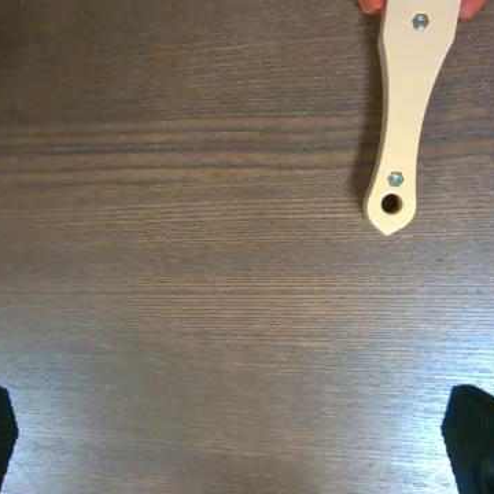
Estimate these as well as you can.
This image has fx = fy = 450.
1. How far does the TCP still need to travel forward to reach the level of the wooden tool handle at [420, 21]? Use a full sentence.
The fingertips would come level with the wooden tool handle at [420, 21] after a forward move of 17.1 centimeters.
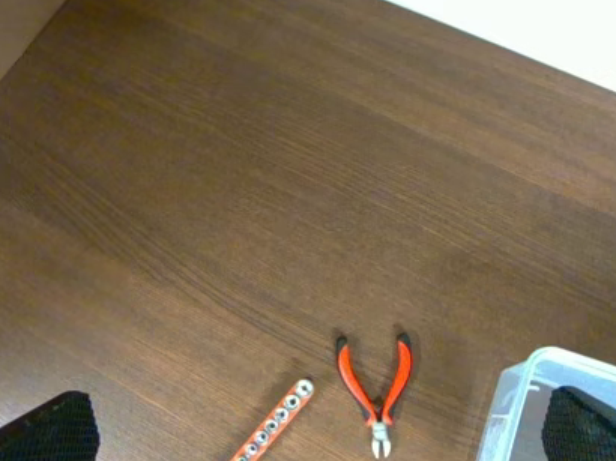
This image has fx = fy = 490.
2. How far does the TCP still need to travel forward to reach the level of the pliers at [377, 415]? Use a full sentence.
The fingertips would come level with the pliers at [377, 415] after a forward move of 25.8 centimeters.
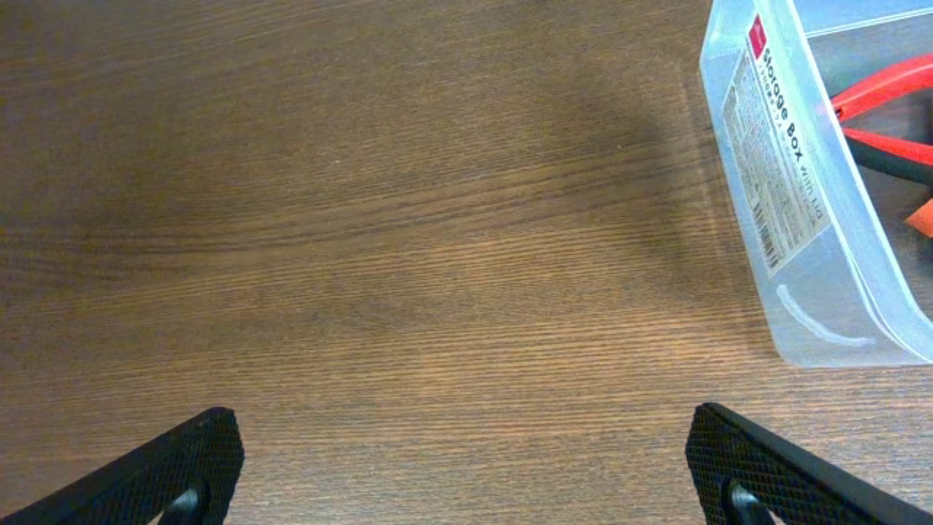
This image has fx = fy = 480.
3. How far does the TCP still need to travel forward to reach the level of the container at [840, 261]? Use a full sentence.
The fingertips would come level with the container at [840, 261] after a forward move of 4.0 centimeters.
